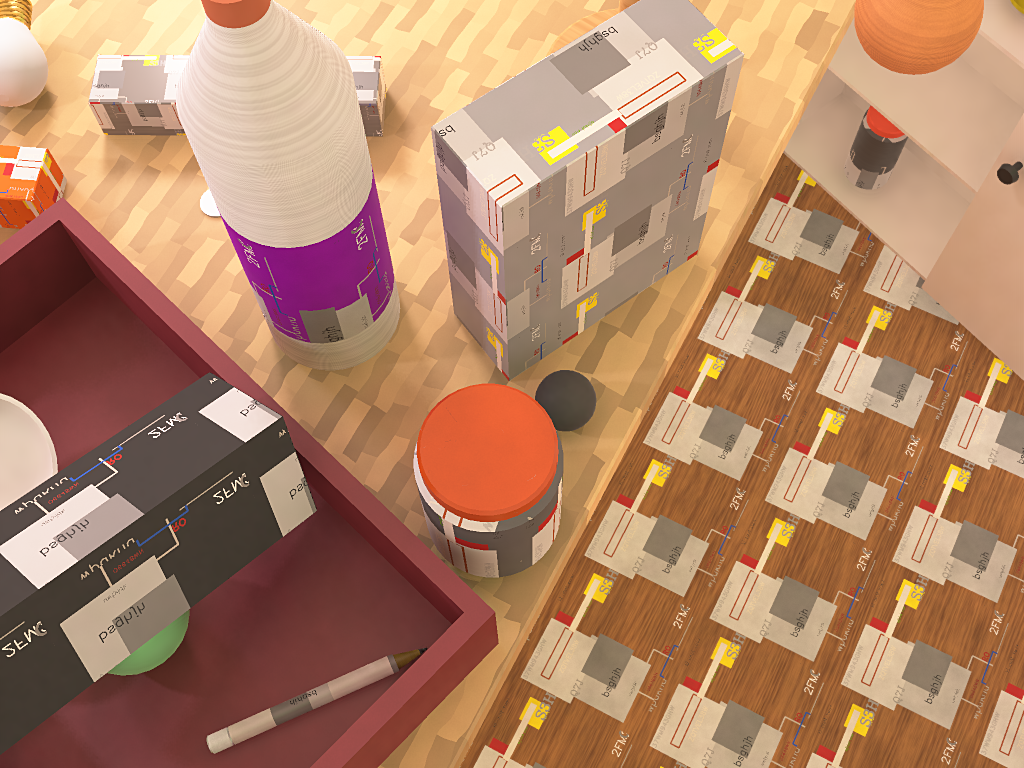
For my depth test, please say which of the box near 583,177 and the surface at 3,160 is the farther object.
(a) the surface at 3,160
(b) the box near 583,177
(a) the surface at 3,160
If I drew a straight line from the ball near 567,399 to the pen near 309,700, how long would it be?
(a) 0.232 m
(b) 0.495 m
(a) 0.232 m
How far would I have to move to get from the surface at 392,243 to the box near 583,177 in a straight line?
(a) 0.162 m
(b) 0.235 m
(b) 0.235 m
